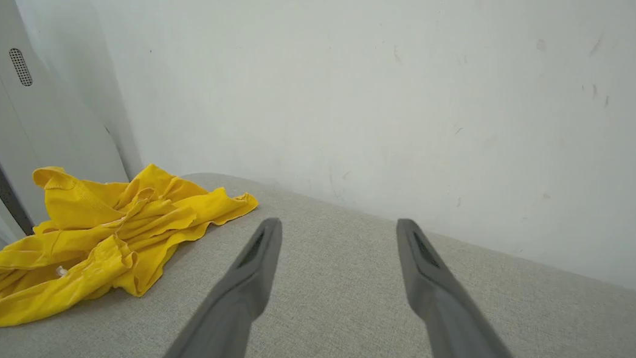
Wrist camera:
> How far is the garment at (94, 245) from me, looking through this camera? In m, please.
~0.334 m
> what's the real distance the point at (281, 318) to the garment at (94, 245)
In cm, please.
~22.9 cm
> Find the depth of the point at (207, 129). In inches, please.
~32.7 in
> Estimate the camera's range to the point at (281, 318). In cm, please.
~26.0 cm
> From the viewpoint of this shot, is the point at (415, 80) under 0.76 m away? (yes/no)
Yes
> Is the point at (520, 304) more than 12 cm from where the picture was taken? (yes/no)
Yes
